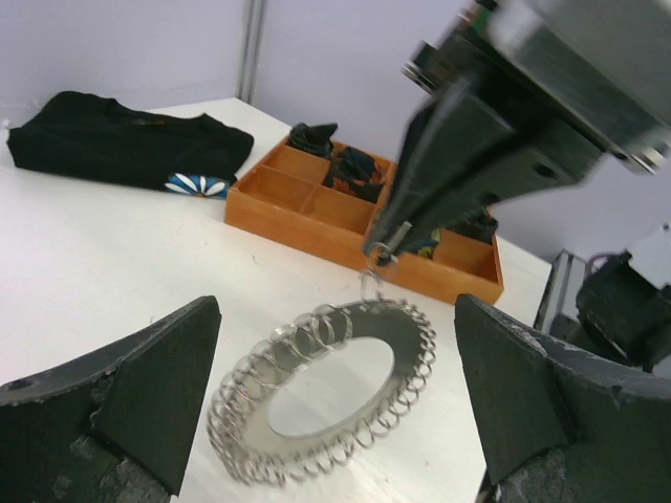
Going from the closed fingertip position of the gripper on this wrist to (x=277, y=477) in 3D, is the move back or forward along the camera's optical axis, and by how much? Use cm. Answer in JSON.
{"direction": "forward", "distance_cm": 13.1}

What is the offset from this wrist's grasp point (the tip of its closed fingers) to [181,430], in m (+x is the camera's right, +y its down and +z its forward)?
(-0.042, 0.030, -0.037)

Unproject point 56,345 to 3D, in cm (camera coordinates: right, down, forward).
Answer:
(-22.8, 7.5, 32.2)

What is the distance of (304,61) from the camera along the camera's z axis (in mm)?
812

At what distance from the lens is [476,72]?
0.435 ft

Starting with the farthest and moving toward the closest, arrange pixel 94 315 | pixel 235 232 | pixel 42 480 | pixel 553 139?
pixel 235 232 > pixel 94 315 > pixel 553 139 > pixel 42 480

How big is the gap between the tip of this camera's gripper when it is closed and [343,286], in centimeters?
32.7

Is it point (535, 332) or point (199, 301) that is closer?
point (535, 332)

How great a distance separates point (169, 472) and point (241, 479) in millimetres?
201

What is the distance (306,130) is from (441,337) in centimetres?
37.0

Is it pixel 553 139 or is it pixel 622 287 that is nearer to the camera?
pixel 553 139

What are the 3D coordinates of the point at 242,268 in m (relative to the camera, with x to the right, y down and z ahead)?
(-0.110, 0.020, 0.453)

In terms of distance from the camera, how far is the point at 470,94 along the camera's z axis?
0.130 m

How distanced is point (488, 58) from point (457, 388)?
0.342m

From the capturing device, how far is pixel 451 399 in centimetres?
38.6

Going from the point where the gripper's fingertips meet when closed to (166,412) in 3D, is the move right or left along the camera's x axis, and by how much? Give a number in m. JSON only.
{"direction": "left", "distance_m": 0.042}

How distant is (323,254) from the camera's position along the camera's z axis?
50.0 centimetres

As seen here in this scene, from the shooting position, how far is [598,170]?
62.5cm

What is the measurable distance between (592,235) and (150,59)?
2.621 ft

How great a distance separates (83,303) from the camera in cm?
36.0

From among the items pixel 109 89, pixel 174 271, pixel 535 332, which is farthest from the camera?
pixel 109 89

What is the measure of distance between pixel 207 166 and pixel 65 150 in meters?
0.165

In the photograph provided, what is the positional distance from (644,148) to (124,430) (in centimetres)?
14.9

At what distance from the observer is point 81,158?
494 millimetres

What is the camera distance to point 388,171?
667mm

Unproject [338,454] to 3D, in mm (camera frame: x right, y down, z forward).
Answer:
(-3, 157, 314)

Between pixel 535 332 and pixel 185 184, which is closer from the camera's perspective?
pixel 535 332
